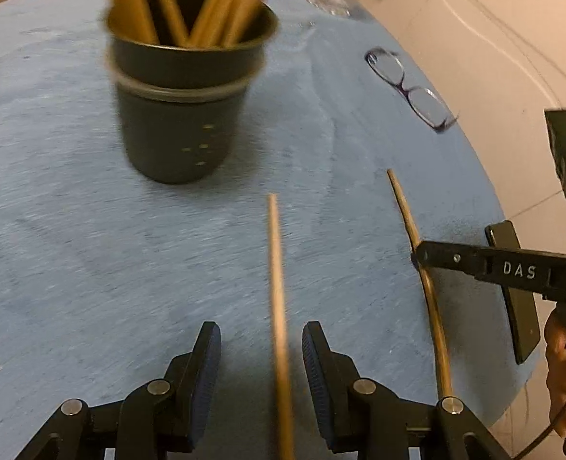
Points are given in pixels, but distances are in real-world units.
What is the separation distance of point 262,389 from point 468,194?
30.0 cm

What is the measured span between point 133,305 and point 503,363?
334 mm

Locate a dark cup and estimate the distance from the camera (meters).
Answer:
(182,101), 0.117 meters

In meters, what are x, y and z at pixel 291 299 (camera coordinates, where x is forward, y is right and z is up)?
(0.173, 0.005, -0.041)

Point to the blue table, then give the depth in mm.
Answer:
(47, 221), 138 mm

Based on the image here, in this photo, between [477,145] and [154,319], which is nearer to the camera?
[154,319]

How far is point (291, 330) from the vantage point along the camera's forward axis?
0.164 metres

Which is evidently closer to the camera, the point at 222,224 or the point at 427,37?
the point at 222,224

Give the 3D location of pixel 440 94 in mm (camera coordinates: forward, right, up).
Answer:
(492, 319, 276)

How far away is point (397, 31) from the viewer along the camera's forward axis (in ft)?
1.739

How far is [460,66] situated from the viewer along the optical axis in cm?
42.9

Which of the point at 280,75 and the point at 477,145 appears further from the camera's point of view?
the point at 477,145

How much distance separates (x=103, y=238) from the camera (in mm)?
148

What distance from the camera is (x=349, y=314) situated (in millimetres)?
182

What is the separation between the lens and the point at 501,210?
318 mm

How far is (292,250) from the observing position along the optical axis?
0.186m

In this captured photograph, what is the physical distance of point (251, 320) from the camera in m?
0.160

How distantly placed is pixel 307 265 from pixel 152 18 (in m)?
0.173

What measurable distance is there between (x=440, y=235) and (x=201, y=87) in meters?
0.229
